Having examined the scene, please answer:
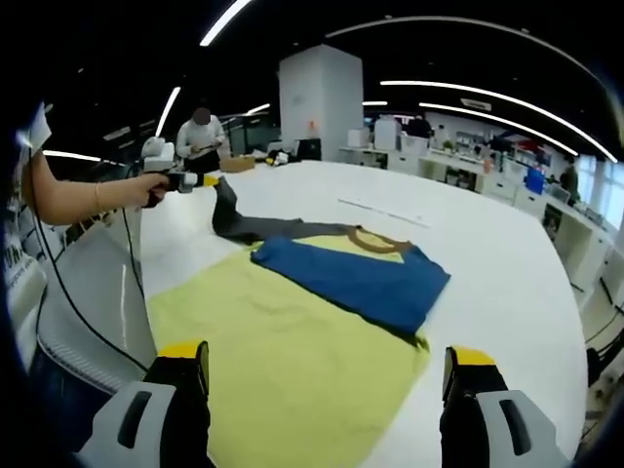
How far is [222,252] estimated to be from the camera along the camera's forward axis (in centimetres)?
39.1

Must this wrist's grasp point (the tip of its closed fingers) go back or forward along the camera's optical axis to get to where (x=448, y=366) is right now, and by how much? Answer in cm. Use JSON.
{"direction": "back", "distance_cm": 4.9}

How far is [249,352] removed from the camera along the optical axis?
0.200 metres

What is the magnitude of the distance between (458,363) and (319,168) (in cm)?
115.2

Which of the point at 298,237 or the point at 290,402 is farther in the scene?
the point at 298,237

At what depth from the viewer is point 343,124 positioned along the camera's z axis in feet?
9.213

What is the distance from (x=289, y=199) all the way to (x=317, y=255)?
356mm

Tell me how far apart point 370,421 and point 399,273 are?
225 millimetres

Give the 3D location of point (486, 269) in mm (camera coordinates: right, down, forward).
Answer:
(315, 38, 305)

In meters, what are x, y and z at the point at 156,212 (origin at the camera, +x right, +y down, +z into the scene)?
(-0.742, -0.169, 0.700)

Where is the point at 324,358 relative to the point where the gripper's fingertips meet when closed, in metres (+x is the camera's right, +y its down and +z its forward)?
(-0.009, 0.057, 0.066)

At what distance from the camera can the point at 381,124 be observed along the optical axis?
6.869 feet

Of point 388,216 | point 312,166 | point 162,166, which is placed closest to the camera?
point 162,166

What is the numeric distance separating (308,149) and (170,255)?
270.0 centimetres

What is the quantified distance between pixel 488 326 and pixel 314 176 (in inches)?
34.78

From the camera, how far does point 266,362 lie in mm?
191

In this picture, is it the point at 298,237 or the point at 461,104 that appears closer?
the point at 298,237

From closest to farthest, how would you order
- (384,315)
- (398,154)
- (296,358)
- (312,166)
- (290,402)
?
(290,402) < (296,358) < (384,315) < (312,166) < (398,154)

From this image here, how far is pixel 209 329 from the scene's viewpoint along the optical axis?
8.87 inches

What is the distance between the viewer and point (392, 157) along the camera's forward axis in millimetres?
2210

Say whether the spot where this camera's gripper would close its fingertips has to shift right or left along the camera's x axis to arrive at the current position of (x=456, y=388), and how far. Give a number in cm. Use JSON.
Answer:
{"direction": "right", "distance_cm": 4.4}

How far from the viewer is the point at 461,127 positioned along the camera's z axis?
3.648m

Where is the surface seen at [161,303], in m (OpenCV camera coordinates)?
(-0.266, 0.090, 0.259)

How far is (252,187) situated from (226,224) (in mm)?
419

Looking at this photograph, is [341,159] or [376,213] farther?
[341,159]

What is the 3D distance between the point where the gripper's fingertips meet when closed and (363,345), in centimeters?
9.8

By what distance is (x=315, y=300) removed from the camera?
0.272 meters
